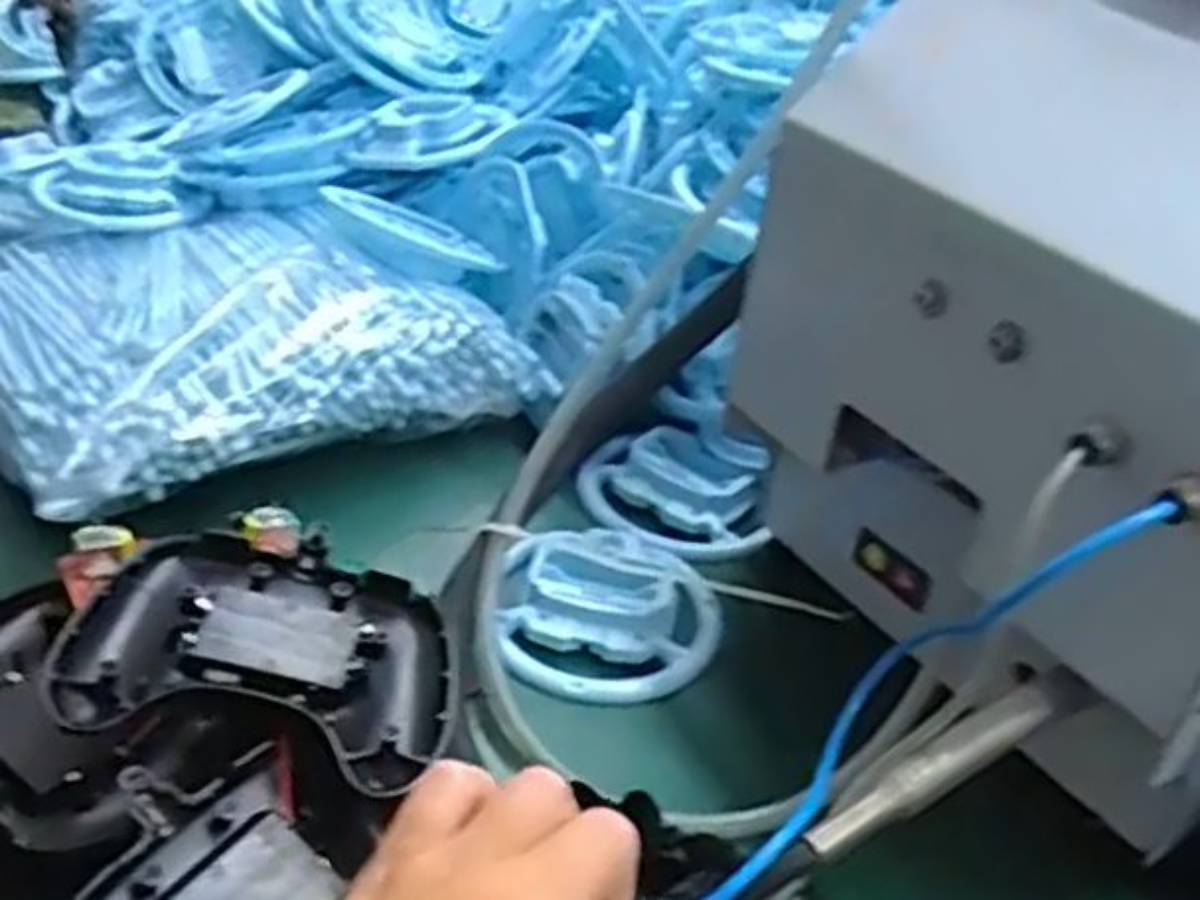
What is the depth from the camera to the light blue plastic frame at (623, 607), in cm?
49.3
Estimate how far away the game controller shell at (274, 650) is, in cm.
40.4
